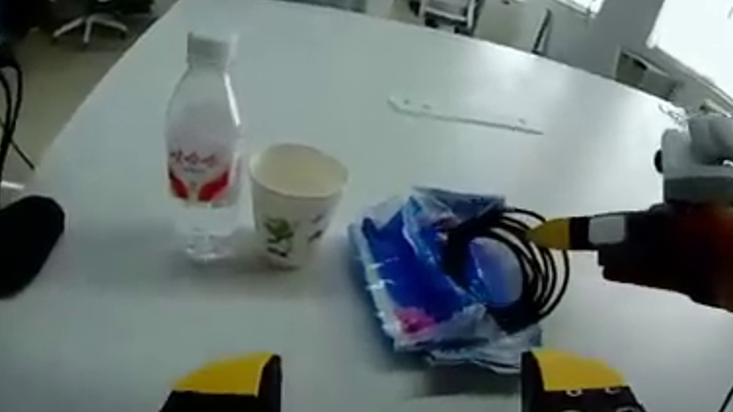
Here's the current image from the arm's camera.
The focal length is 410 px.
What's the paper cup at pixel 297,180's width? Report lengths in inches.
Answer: 2.3
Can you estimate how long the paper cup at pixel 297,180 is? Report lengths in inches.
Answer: 3.7
